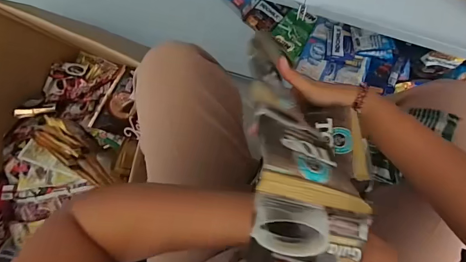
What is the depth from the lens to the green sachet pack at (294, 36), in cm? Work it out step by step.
Edge pixels: (314, 16), (291, 61)
Real span across the view: about 13.1 cm
Span in the image = sqrt((314 - 291)^2 + (61 - 16)^2) = 51 px
Focal length: about 320 px
Distance from the camera = focal length * real span / span in the image = 320 * 13.1 / 51 = 82.2 cm
